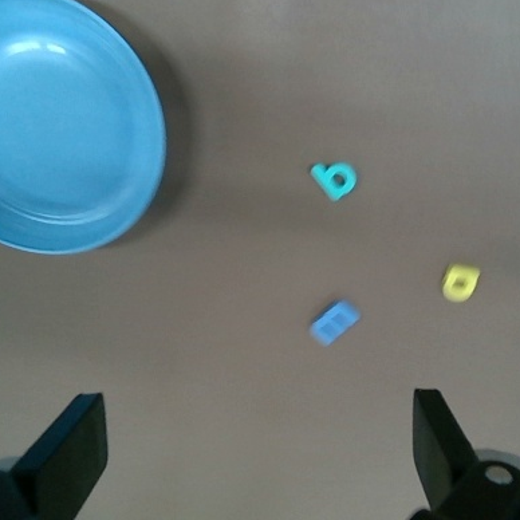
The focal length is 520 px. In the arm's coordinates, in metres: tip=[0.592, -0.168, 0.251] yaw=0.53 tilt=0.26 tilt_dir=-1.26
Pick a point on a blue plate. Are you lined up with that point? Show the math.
Blue plate: at (27, 105)
Spot straight below the gripper: (300, 173)
Offset right in the image ≈ -0.207 m
Offset up in the image ≈ 0.055 m
Image right, in the arm's axes = (cos(yaw), sin(yaw)) = (cos(0.53), sin(0.53)) = (0.863, 0.506)
Image up, in the arm's axes = (-sin(yaw), cos(yaw)) = (-0.506, 0.863)
Move = offset right × image right + offset up × image up = -0.207 × (0.863, 0.506) + 0.055 × (-0.506, 0.863) = (-0.206, -0.057) m
New position = tip + move = (0.592, -0.168) + (-0.206, -0.057) = (0.386, -0.225) m
Distance to move = √((-0.206)² + (-0.057)²) = 0.214 m
Lined up (within 0.02 m)? 0.214 ≥ 0.02, so no
